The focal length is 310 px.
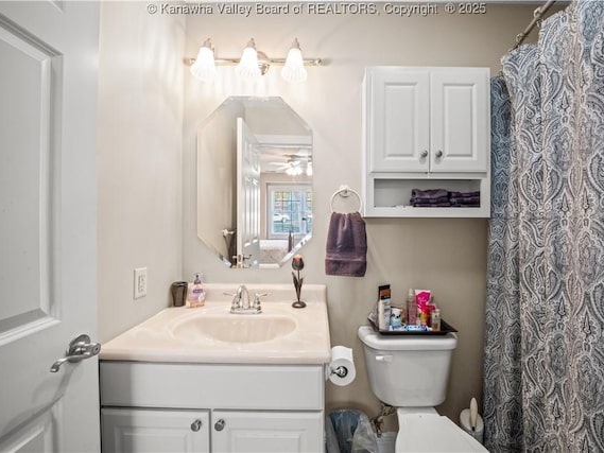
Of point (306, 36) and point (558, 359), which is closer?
point (558, 359)

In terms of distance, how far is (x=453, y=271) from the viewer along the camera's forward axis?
157 cm

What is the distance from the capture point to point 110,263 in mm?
1091

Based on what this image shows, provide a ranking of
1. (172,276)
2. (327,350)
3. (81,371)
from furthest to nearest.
(172,276) > (327,350) > (81,371)

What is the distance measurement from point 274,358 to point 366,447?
2.56 feet

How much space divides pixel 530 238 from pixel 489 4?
1242 mm

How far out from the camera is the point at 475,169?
1.38 metres

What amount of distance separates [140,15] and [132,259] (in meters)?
0.94

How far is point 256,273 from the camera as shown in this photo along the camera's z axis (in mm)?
1609

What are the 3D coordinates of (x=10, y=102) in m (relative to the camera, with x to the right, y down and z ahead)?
(-0.54, -0.23, 0.61)

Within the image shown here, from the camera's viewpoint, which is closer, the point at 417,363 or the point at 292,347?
the point at 292,347

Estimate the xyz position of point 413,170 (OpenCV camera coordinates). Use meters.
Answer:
(0.50, -0.25, 1.40)

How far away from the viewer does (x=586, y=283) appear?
875 millimetres

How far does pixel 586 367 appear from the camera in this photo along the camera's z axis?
2.83ft

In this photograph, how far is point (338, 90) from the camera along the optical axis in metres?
1.59

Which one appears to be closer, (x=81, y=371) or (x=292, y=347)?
(x=81, y=371)

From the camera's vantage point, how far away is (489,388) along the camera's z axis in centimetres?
143

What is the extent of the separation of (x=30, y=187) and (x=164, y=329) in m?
0.71

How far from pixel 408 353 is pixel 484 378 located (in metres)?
0.46

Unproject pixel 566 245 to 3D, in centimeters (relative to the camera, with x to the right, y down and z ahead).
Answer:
(91, 7, 103)

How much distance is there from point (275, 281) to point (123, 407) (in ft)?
2.58

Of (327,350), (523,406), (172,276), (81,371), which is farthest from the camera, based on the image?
(172,276)

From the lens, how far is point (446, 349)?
1352mm
